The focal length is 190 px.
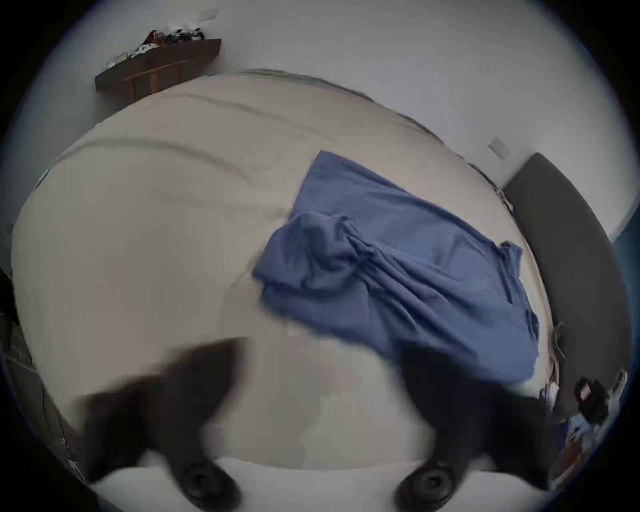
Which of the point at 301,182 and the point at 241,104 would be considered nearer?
the point at 301,182

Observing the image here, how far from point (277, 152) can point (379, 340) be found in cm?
30.1

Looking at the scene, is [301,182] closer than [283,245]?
No

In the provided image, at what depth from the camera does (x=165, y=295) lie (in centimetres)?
12.6

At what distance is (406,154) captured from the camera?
0.455 metres

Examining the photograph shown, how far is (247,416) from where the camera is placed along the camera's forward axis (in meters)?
0.099

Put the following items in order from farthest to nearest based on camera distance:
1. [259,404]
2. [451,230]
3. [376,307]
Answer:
[451,230]
[376,307]
[259,404]

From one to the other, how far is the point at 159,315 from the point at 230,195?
152mm

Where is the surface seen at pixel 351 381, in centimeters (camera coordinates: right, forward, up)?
(2.6, 13.2, -10.1)

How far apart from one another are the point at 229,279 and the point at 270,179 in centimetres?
14.8

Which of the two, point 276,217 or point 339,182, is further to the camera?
point 339,182

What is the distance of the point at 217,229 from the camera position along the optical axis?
6.83 inches

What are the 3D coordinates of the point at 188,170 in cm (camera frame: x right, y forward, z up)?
(-18.6, 20.8, 12.1)

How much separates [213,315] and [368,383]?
0.139 meters

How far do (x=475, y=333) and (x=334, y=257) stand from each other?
22.0 cm

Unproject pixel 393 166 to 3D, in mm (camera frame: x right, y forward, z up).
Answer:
(159, 365, 197)

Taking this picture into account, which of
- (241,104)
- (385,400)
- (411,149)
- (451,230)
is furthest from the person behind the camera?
(411,149)

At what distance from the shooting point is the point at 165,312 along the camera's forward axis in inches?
4.68

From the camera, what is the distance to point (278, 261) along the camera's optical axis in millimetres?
169

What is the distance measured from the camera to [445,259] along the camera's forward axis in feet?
0.782

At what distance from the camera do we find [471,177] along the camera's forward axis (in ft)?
2.146

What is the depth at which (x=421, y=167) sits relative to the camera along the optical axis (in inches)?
17.07

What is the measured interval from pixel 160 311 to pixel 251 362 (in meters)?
0.089
